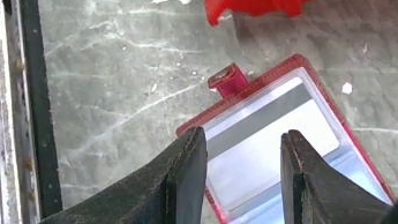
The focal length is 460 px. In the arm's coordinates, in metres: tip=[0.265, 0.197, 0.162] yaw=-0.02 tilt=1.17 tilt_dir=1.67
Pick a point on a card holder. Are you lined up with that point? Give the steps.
Card holder: pixel (326, 126)
Spot straight below the gripper: (315, 171)
Offset right in the image: about 0.009 m
Offset up in the image: about 0.026 m
Image right, in the arm's axes = (cos(yaw), sin(yaw)) = (cos(-0.02), sin(-0.02)) = (1.000, -0.020)
Image up, in the arm's axes = (-sin(yaw), cos(yaw)) = (0.020, 1.000)
Move = offset right * image right + offset up * image up = 0.009 * (1.000, -0.020) + 0.026 * (0.020, 1.000) = (0.010, 0.026) m
Goal = tip + move = (0.265, 0.197) + (0.010, 0.026) = (0.275, 0.223) m
Length of the move = sqrt(0.010^2 + 0.026^2) = 0.028 m
Lined up (within 0.02 m)? 0.028 >= 0.02, so no
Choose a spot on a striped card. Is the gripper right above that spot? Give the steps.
Striped card: pixel (269, 111)
Spot straight below the gripper: (315, 171)
Offset right in the image: about -0.029 m
Offset up in the image: about 0.038 m
Image right, in the arm's axes = (cos(yaw), sin(yaw)) = (cos(-0.02), sin(-0.02)) = (1.000, -0.020)
Image up, in the arm's axes = (-sin(yaw), cos(yaw)) = (0.020, 1.000)
Move = offset right * image right + offset up * image up = -0.029 * (1.000, -0.020) + 0.038 * (0.020, 1.000) = (-0.028, 0.039) m
Goal = tip + move = (0.265, 0.197) + (-0.028, 0.039) = (0.237, 0.236) m
Length of the move = sqrt((-0.028)^2 + 0.039^2) = 0.048 m
Lined up (within 0.02 m)? 0.048 >= 0.02, so no
